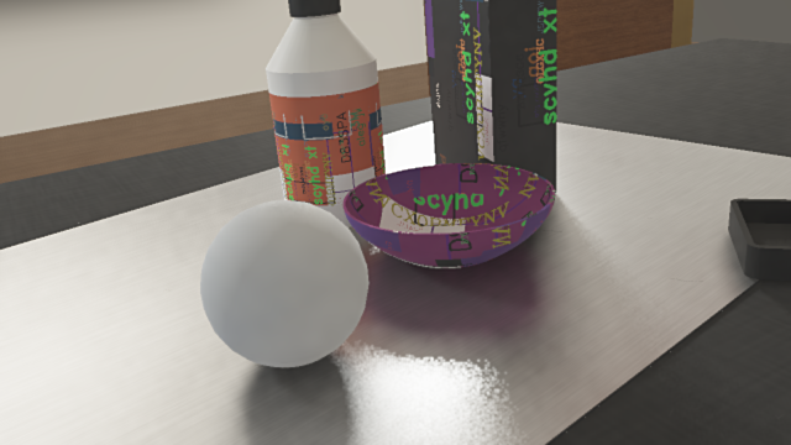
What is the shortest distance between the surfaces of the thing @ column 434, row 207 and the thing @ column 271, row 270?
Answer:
1.4in
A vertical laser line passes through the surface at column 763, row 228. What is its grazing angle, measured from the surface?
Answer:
88°
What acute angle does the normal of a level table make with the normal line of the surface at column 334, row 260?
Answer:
62°
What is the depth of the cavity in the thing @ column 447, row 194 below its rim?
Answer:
1.1in
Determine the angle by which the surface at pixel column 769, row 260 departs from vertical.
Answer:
0°
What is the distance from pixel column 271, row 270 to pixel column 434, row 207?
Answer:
7.4in
